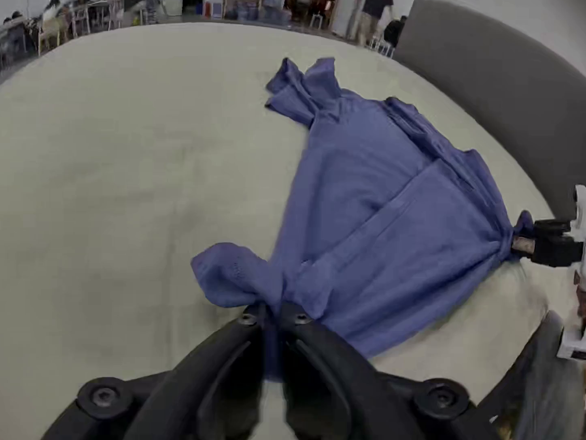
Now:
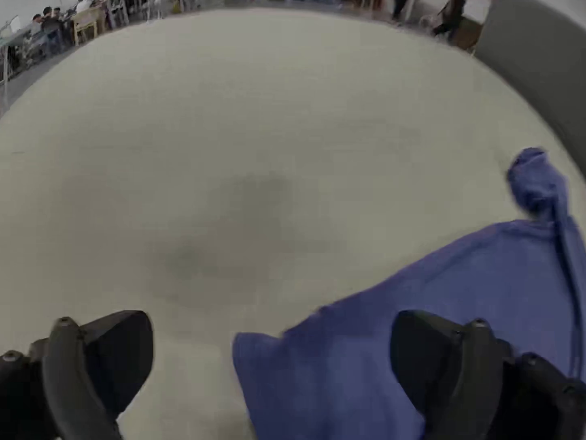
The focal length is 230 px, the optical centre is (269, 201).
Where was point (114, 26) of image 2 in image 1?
[76, 37]
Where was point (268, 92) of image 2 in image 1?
[211, 62]
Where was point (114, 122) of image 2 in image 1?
[115, 73]
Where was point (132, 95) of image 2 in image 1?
[125, 63]
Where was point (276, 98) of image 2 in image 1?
[216, 64]
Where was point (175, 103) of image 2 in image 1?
[155, 65]
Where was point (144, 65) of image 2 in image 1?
[128, 51]
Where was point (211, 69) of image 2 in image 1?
[177, 53]
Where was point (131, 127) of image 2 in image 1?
[128, 74]
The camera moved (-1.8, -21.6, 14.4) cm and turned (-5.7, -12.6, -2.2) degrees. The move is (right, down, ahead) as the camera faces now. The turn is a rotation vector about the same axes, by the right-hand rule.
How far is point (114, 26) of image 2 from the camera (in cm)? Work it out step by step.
Match in image 1: (76, 37)
Lens distortion: too large to triangulate
Estimated depth ≈ 302.3 cm
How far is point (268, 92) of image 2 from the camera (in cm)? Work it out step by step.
Match in image 1: (211, 62)
Lens distortion: too large to triangulate
Estimated depth ≈ 28.9 cm
